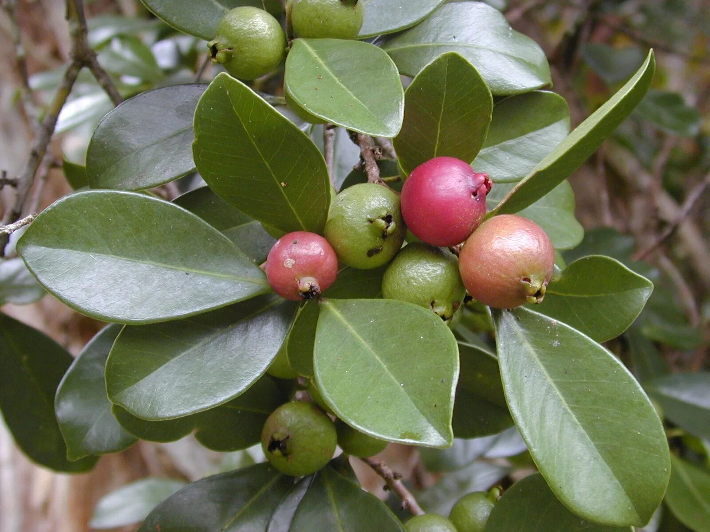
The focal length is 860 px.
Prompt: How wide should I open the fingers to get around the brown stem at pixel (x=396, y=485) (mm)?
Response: 4 millimeters.

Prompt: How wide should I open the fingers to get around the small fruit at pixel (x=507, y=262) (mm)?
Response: 23 millimeters.

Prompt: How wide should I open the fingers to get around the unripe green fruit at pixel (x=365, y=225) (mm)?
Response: 22 millimeters.

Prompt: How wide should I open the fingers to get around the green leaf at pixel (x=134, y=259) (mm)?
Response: 32 millimeters.

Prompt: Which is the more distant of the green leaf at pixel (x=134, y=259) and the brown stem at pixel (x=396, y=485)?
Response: The brown stem.

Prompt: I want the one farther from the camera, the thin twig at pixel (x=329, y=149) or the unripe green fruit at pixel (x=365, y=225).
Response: The thin twig.

